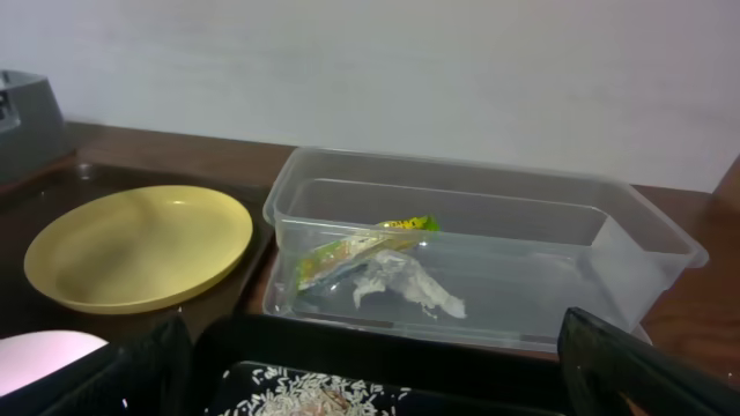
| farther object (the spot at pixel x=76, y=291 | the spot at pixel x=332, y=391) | the spot at pixel x=76, y=291 |
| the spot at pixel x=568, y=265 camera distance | 27.0 centimeters |
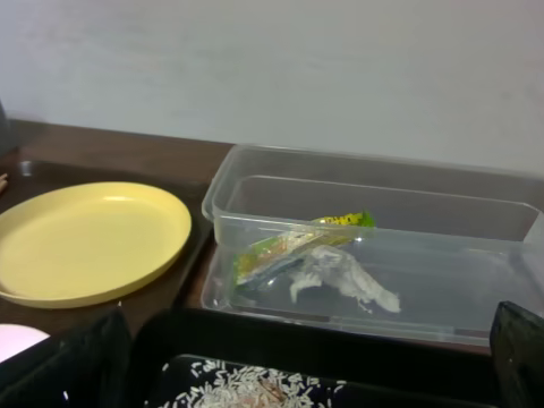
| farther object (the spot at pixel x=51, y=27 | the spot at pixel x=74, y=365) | the spot at pixel x=51, y=27 |
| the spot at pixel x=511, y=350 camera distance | 7.8 centimeters |
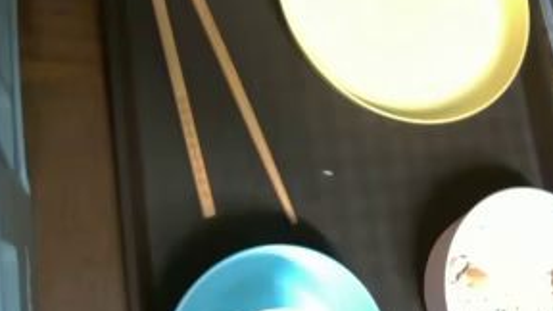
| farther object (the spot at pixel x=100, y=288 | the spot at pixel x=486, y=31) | the spot at pixel x=486, y=31 |
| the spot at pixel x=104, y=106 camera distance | 35.9 centimeters |
